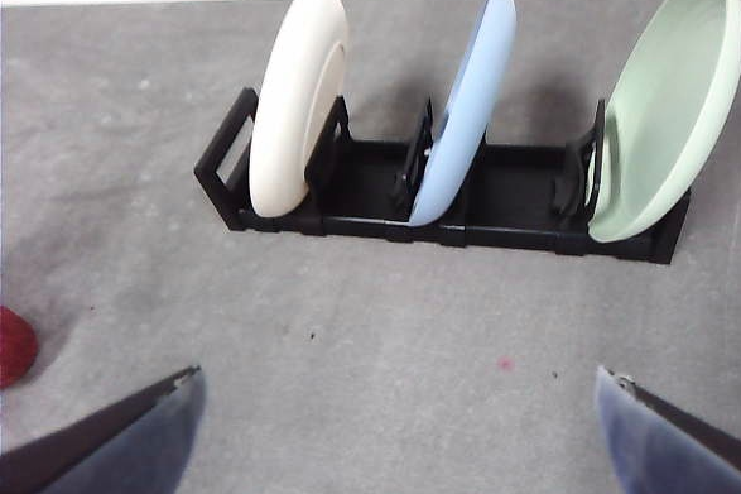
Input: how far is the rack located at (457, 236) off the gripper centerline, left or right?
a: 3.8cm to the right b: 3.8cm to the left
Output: a
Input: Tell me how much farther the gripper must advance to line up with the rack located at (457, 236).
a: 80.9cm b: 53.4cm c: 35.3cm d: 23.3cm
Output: c
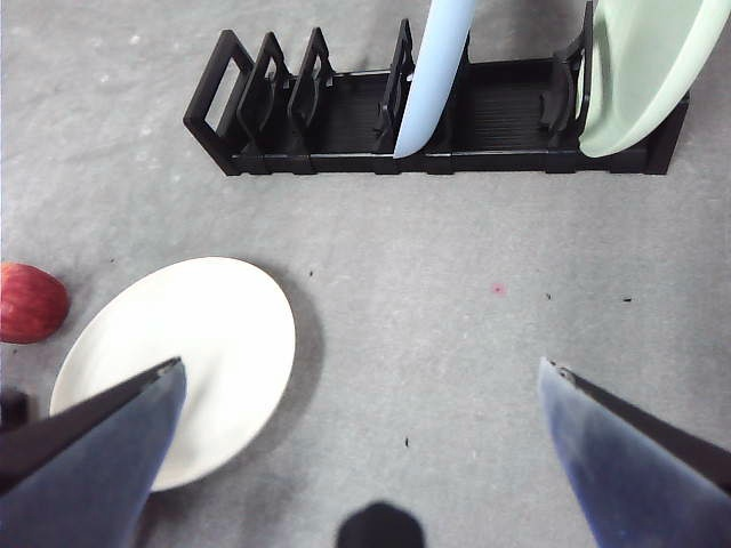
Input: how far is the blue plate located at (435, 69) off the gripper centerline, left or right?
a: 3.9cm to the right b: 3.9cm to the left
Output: a
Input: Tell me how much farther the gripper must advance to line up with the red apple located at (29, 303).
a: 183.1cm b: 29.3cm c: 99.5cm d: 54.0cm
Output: b
